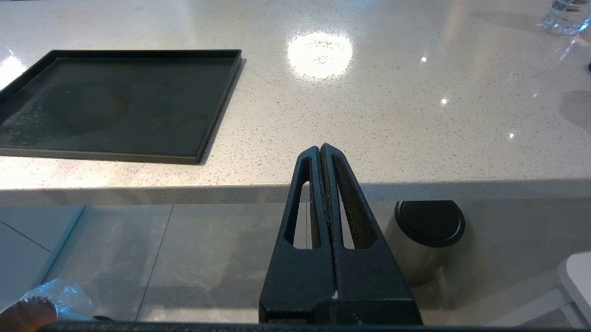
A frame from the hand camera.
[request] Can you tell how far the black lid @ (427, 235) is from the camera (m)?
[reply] Roughly 0.786 metres
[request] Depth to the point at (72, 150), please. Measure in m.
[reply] Roughly 0.351 metres
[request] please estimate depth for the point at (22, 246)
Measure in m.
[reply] Roughly 0.908 metres
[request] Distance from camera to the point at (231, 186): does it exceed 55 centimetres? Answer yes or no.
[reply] No
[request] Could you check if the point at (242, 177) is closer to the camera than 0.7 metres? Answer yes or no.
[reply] Yes
